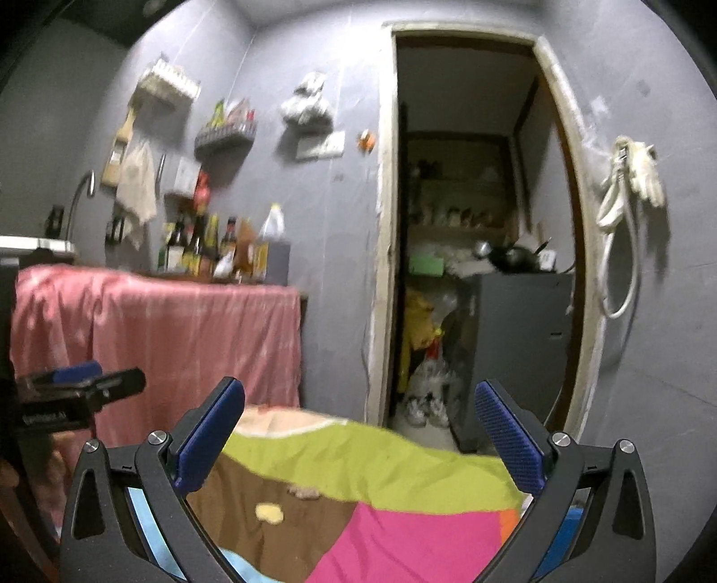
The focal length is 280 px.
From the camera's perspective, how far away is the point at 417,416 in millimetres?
1433

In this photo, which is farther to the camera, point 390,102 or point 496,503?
point 390,102

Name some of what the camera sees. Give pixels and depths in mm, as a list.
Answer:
- tan scrap [304,493]: 264 mm

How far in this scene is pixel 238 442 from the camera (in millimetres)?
349

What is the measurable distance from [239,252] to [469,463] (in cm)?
74.0

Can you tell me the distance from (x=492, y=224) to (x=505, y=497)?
198.3 cm

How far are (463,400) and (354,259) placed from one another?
2.742 feet

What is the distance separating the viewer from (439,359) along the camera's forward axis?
5.318ft

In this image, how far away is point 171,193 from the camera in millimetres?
765

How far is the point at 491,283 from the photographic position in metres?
1.02

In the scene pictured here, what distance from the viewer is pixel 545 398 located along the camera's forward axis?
957 mm

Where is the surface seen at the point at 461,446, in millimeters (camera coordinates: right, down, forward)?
(491, 681, 1075)

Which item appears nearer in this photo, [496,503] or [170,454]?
[170,454]

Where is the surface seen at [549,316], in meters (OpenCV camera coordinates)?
(0.839, 0.078, 0.976)

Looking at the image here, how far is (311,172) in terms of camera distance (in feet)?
2.74

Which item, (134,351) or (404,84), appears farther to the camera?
(404,84)

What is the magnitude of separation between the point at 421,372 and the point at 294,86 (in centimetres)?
165.1

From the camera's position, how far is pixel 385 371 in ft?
2.72
